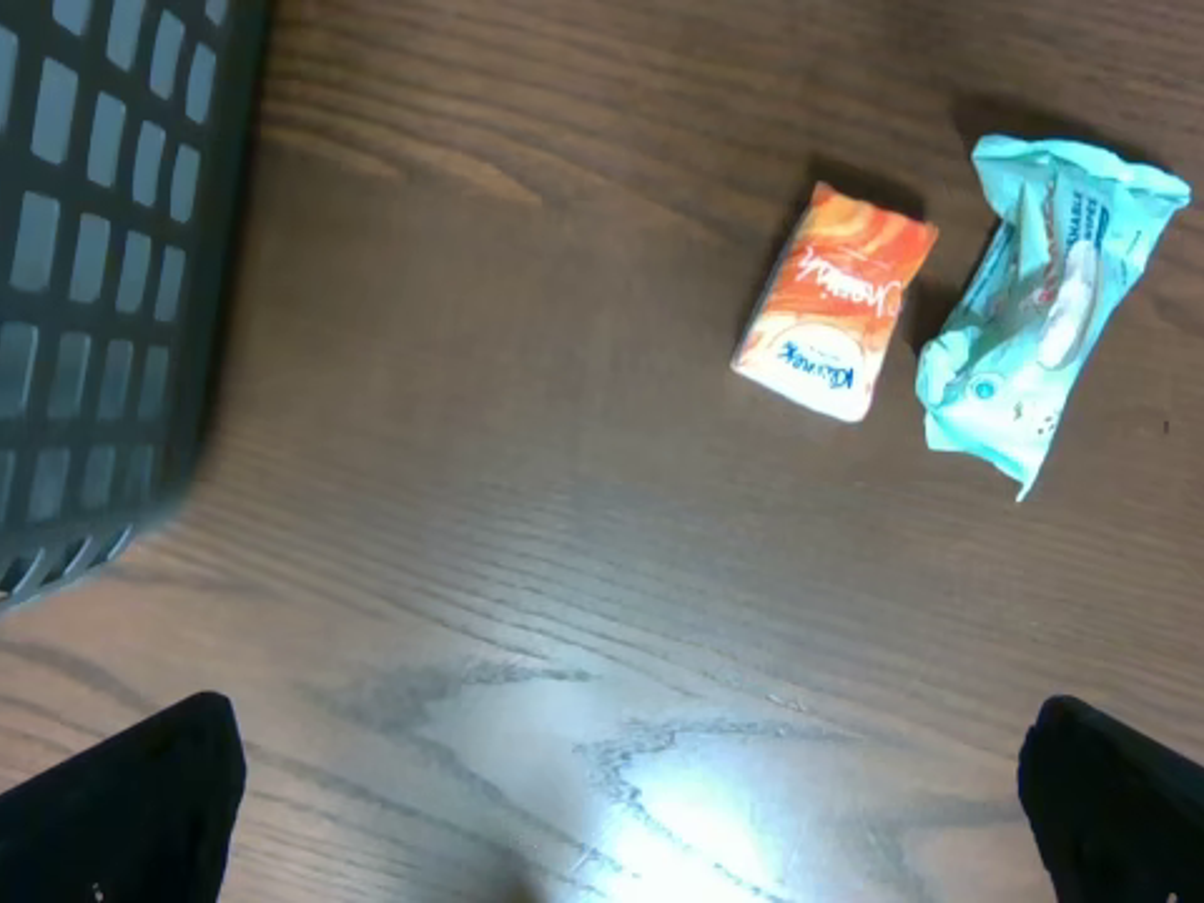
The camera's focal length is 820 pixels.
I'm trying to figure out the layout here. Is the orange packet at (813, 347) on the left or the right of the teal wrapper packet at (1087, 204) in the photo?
left

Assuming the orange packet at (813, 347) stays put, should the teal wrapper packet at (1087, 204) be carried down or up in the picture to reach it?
down

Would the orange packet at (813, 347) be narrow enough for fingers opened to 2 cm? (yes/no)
no

